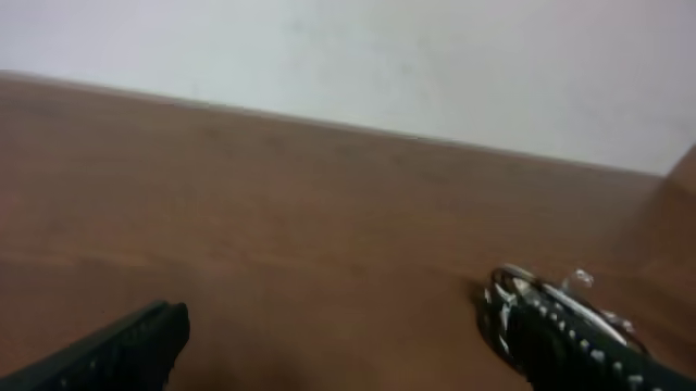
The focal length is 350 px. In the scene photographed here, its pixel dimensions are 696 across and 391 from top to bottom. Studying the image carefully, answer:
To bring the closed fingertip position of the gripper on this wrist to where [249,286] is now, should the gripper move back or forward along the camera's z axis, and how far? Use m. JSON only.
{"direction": "forward", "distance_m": 0.202}

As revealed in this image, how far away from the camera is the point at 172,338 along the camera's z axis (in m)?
0.092

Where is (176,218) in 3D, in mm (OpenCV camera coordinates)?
(-168, 22, 339)

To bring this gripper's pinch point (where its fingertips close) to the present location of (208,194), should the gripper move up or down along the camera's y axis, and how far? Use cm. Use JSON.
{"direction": "up", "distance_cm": 3.5}

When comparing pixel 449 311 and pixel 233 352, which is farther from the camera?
pixel 449 311

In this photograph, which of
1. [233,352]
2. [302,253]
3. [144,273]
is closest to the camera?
[233,352]

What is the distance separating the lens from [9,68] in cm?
48.4

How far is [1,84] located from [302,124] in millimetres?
396

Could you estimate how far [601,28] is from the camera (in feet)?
2.077

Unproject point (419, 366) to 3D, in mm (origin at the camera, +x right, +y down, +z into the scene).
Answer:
(54, 134, 277)

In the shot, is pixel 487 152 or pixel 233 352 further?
pixel 487 152

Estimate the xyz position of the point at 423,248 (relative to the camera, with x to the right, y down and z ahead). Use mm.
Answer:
(82, 59, 400)

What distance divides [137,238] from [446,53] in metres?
0.531

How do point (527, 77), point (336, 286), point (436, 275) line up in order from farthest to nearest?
1. point (527, 77)
2. point (436, 275)
3. point (336, 286)

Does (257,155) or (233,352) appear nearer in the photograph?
(233,352)

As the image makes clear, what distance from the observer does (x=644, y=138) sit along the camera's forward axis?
817mm

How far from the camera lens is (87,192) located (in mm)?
336

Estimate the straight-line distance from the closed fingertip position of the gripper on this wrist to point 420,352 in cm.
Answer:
22.2

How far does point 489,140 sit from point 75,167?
26.66 inches

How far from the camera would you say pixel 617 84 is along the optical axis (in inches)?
28.05

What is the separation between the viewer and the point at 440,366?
281 mm

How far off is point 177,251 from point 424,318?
8.92 inches

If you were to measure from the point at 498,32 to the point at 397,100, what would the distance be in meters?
0.202

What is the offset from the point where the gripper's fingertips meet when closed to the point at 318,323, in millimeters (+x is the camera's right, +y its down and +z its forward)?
(-26, 69, 190)

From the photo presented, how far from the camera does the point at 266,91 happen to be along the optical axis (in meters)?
0.568

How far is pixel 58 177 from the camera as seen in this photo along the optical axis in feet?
1.123

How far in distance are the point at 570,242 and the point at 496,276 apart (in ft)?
0.700
